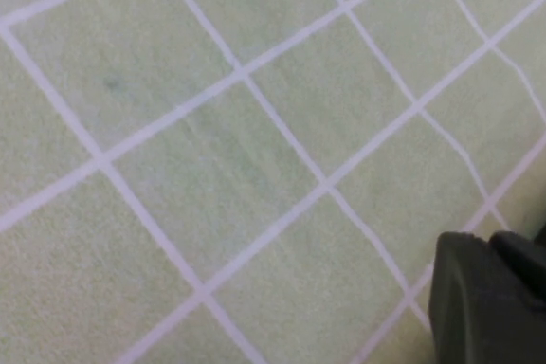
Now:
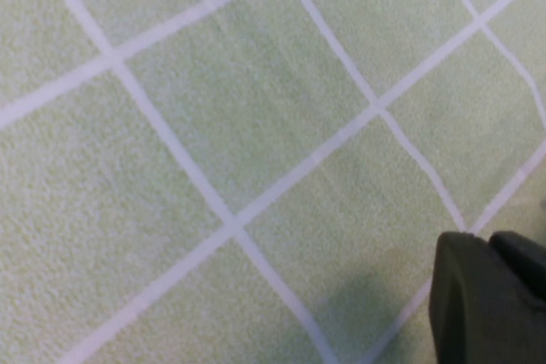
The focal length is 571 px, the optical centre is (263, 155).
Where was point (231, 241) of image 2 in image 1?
[201, 305]
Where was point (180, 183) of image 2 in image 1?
[158, 259]
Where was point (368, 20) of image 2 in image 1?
[317, 112]
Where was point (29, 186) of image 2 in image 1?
[36, 268]
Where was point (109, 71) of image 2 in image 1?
[99, 171]
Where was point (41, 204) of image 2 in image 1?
[45, 282]
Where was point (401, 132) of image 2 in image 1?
[348, 205]
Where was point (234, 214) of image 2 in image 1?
[203, 283]
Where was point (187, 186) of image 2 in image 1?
[163, 261]
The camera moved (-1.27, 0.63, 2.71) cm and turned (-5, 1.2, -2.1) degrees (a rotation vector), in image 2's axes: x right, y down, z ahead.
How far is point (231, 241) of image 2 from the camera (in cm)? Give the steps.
In image 1: (201, 305)
Lens distortion: small
Corrected for the turn = (201, 305) rotated by (5, -1.2, 2.1) degrees = (186, 251)
Disparity in x = 186 - 231 = -45 px
Pixels from centre = 186 - 263 = -77 px
Depth = (focal length × move right - pixels from centre × move ahead) / disparity = (571 × (-1.27) - (-77) × 2.71) / (-45) = (-725.17 - (-208.67)) / (-45) = -516.5 / (-45) = 11.5 cm
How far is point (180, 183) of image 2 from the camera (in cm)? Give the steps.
In image 1: (158, 259)
Lens distortion: small
Corrected for the turn = (158, 259) rotated by (5, -1.2, 2.1) degrees = (144, 204)
Disparity in x = 144 - 180 = -36 px
Pixels from centre = 144 - 263 = -119 px
Depth = (focal length × move right - pixels from centre × move ahead) / disparity = (571 × (-1.27) - (-119) × 2.71) / (-36) = (-725.17 - (-322.49)) / (-36) = -402.68 / (-36) = 11.2 cm
